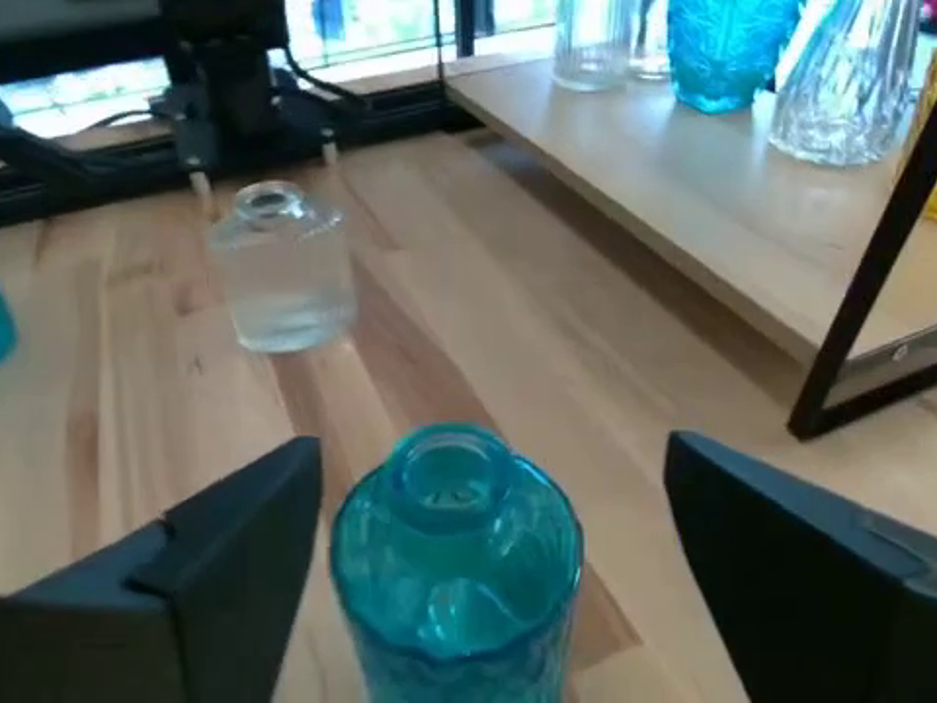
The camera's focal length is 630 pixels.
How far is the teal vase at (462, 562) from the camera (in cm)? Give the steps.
True size ≈ 5.9 cm
Opposite edges: (330, 562), (584, 562)
Size in the image = 584 − 330 = 254 px
Depth = focal length × true size ÷ size in the image = 630 × 5.9 ÷ 254 = 14.6 cm
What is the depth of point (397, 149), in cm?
54.3
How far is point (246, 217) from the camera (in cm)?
30.8
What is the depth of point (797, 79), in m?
0.375
